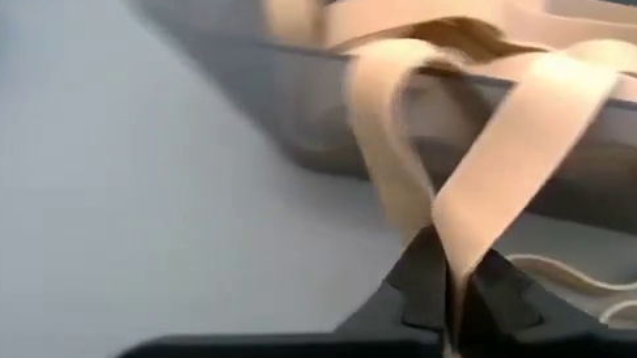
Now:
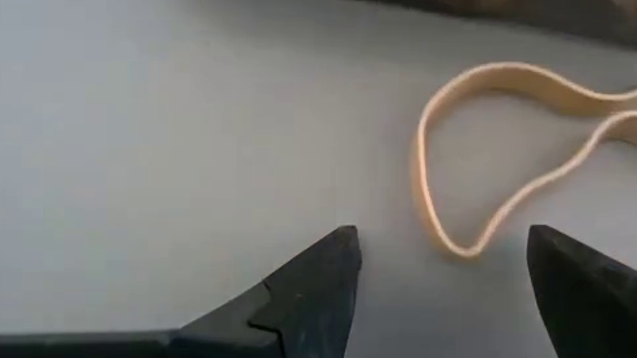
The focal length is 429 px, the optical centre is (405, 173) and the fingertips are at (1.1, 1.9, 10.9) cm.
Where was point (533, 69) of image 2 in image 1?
[542, 259]
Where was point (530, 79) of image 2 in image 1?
[541, 266]
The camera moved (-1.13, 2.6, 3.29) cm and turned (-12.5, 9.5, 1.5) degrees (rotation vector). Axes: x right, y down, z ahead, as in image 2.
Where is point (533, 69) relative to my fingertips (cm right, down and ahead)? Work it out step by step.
Match in image 1: (542, 259)
Lens distortion: small
With the camera's turn undone = (542, 259) rotated by (12.5, -9.5, -1.5) degrees = (466, 160)
Shift in y = 160 - 69 = 91 px
Pixels from centre = 160 - 173 = -13 px
Depth = (focal length * move down - pixels from centre * move ahead) / shift = (429 * 2.6 - (-13) * 3.29) / 91 = (1115.4 - (-42.77)) / 91 = 1158.17 / 91 = 12.7 cm
Right of the camera = (x - centre x) * depth / focal length = (533 - 405) * 12.7 / 429 = 3.8 cm
Down from the camera = (y - centre y) * depth / focal length = (69 - 173) * 12.7 / 429 = -3.1 cm
From the fingertips = (right, down, depth) - fingertips = (3.8, -3.1, 12.7) - (1.1, 1.9, 10.9) = (2.7, -5.0, 1.8) cm
Between the fingers? no
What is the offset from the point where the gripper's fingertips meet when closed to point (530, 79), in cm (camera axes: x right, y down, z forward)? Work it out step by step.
Match in image 1: (541, 266)
Lens distortion: small
With the camera's turn undone = (541, 266) rotated by (12.5, -9.5, -1.5) degrees = (465, 167)
Shift in y = 167 - 79 = 88 px
Pixels from centre = 167 - 173 = -6 px
Depth = (focal length * move down - pixels from centre * move ahead) / shift = (429 * 2.6 - (-6) * 3.29) / 88 = (1115.4 - (-19.74)) / 88 = 1135.14 / 88 = 12.9 cm
Right of the camera = (x - centre x) * depth / focal length = (530 - 405) * 12.9 / 429 = 3.8 cm
Down from the camera = (y - centre y) * depth / focal length = (79 - 173) * 12.9 / 429 = -2.8 cm
From the fingertips = (right, down, depth) - fingertips = (3.8, -2.8, 12.9) - (1.1, 1.9, 10.9) = (2.7, -4.7, 2.0) cm
Between the fingers? no
